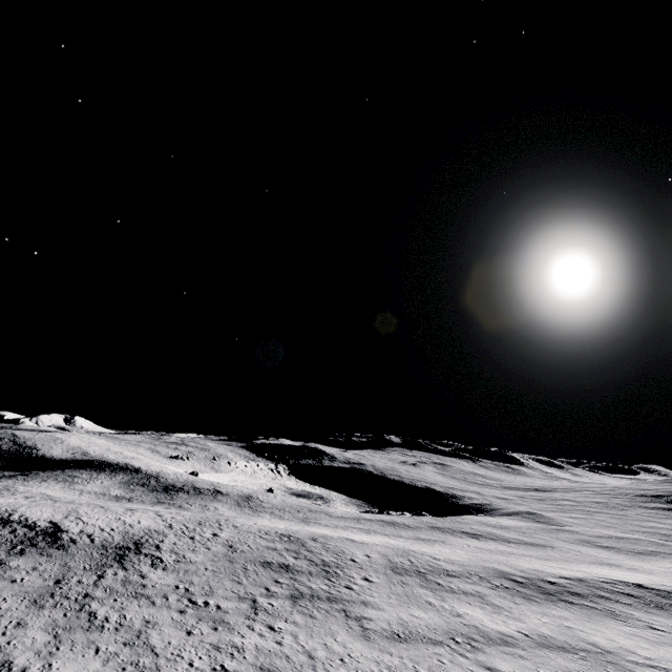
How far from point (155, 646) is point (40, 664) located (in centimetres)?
506

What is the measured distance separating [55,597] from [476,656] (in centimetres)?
2749

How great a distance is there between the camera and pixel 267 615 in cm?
2294

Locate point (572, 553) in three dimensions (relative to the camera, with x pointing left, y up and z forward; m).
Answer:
(-42.74, -39.33, 60.66)

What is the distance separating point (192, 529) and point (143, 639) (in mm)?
24458

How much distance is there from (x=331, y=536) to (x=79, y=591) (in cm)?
3261

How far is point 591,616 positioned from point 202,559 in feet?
113

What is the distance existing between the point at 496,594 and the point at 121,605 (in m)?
30.7

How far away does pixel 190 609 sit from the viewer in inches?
904

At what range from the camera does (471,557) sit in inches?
1779

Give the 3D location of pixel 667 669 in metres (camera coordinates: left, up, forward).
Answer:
(-19.06, -19.18, 19.33)

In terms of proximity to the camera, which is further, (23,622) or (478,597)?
(478,597)

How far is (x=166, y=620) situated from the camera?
2138 cm

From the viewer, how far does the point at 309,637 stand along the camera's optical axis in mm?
20422

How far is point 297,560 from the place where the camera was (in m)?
35.2

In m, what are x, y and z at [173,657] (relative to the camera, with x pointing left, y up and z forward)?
(8.43, -16.73, 17.47)

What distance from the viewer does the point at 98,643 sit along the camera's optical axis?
18.3 meters

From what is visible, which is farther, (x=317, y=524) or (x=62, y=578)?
(x=317, y=524)

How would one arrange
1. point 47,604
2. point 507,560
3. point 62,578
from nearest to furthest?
1. point 47,604
2. point 62,578
3. point 507,560

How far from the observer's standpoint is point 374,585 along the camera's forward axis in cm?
3058

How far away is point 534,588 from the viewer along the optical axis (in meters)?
33.0

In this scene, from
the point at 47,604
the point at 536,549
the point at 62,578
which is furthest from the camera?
the point at 536,549

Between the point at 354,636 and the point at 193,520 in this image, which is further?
the point at 193,520
